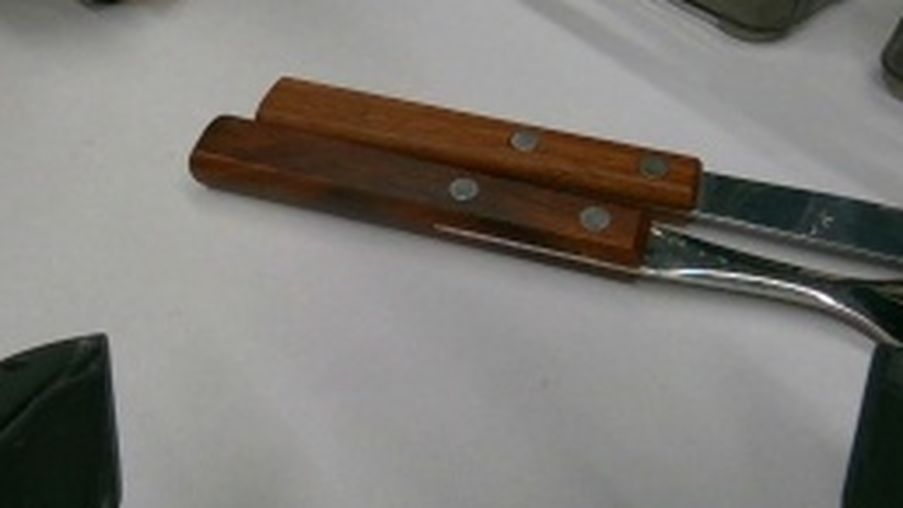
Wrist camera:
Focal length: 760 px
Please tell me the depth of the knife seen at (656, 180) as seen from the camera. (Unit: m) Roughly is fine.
0.15 meters
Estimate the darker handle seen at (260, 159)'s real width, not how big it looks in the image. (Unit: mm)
14 millimeters
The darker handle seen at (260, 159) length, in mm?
94 millimeters
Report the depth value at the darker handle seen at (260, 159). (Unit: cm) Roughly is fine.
16 centimeters
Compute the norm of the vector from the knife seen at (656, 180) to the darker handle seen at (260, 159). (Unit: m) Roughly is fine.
0.08 meters
